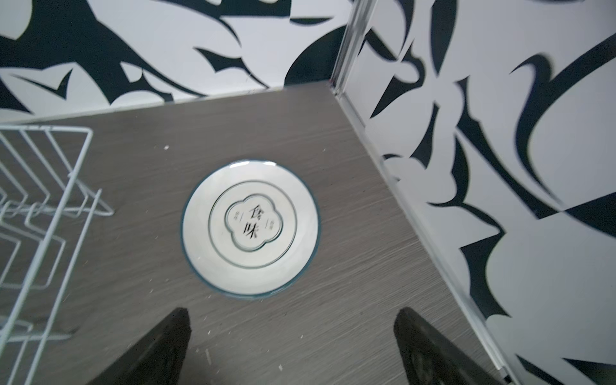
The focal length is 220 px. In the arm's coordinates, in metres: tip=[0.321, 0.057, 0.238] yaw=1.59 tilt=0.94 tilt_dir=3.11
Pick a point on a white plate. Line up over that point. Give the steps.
White plate: pixel (251, 226)
Spot straight below the gripper: (284, 315)
Offset right in the picture: about -0.055 m
Offset up in the picture: about 0.111 m
Picture right, in the arm's axes = (cos(yaw), sin(yaw)) = (cos(1.59), sin(1.59)) = (-0.019, 1.000)
Picture up, in the arm's axes = (-sin(yaw), cos(yaw)) = (-1.000, -0.019)
Move = offset right * picture right + offset up * picture up = -0.055 * (-0.019, 1.000) + 0.111 * (-1.000, -0.019) = (-0.110, -0.057) m
Target = tip + move = (0.321, 0.057) + (-0.110, -0.057) = (0.211, 0.000) m
Length of the move = sqrt((-0.110)^2 + (-0.057)^2) = 0.124 m
Lined up before the move (within 0.02 m)? 0.124 >= 0.02, so no
